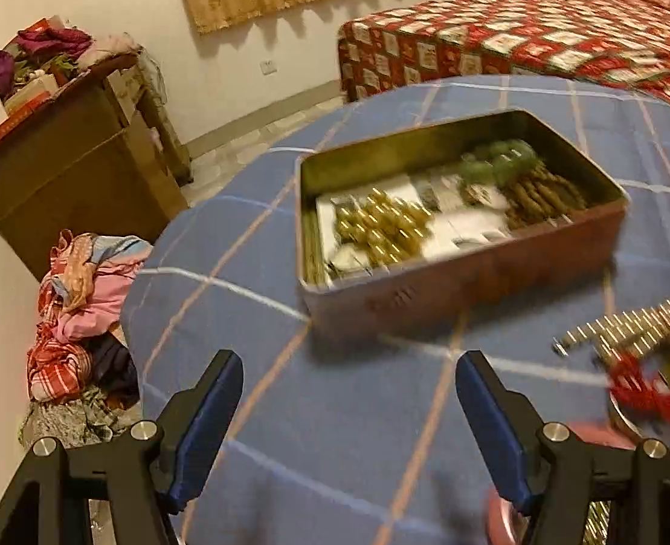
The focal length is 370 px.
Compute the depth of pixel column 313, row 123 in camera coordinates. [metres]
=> 0.423
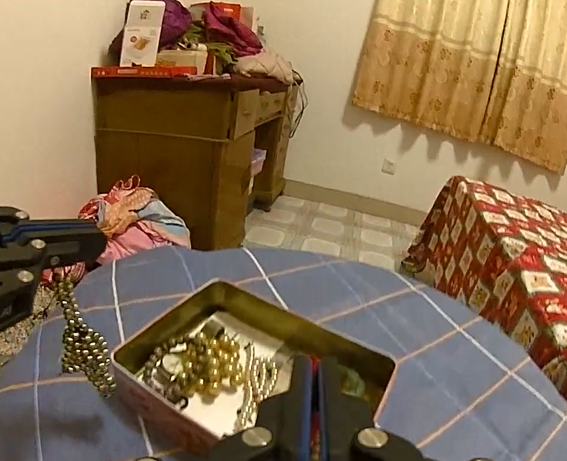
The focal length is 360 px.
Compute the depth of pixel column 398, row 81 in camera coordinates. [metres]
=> 1.965
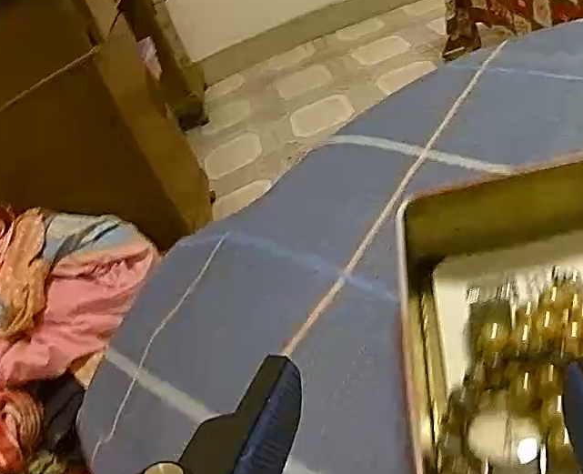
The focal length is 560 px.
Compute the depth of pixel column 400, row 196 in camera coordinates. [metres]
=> 0.291
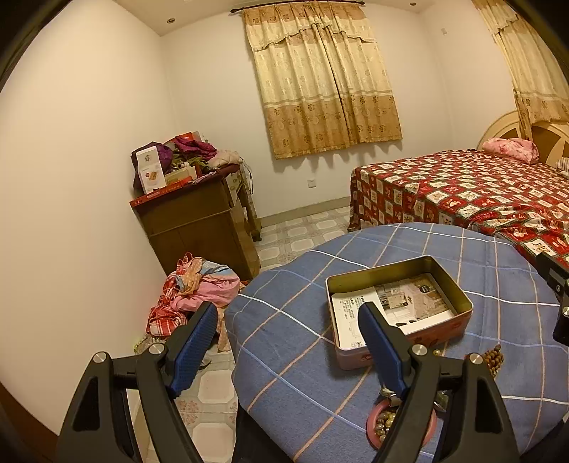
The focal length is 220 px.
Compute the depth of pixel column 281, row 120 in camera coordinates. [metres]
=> 1.952
